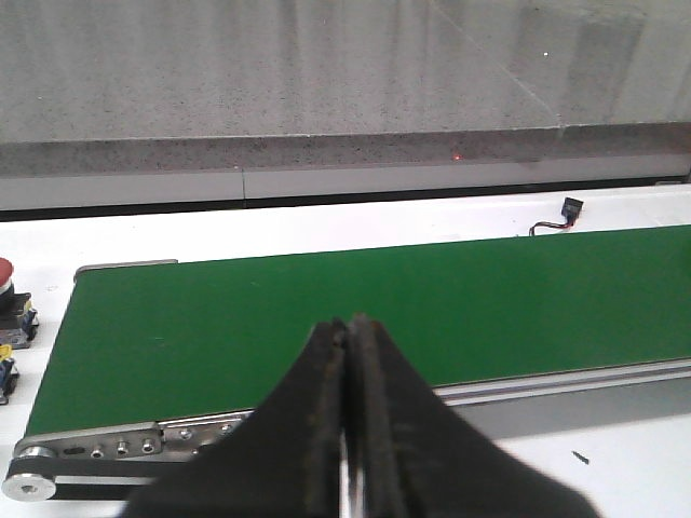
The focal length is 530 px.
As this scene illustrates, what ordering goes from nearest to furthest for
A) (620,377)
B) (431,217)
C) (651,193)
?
(620,377), (431,217), (651,193)

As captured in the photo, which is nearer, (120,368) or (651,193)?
(120,368)

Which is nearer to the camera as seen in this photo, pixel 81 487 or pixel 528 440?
pixel 81 487

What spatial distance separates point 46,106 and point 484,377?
55.0cm

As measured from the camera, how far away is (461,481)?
6.1cm

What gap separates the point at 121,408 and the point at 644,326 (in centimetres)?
37.2

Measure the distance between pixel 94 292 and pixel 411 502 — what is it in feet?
1.317

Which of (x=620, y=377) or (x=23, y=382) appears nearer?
(x=620, y=377)

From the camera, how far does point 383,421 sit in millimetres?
76

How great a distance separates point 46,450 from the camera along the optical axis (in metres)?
0.307

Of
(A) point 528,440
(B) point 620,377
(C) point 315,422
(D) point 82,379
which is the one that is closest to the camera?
(C) point 315,422

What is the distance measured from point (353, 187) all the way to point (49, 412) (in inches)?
16.01

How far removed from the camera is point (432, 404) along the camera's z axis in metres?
0.081

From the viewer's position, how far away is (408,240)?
590mm

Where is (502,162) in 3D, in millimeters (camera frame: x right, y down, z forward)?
(192, -89, 653)

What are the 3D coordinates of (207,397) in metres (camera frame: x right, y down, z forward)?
(-0.088, 0.103, 0.338)

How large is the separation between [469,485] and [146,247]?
1.797ft

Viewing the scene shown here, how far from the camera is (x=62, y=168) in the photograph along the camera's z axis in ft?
1.842

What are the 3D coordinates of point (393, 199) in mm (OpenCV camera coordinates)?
(59, -45, 664)

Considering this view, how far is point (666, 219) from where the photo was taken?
0.644 metres

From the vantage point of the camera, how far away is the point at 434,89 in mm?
700

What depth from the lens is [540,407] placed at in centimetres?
42.5

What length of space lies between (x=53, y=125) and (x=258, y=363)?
381 millimetres
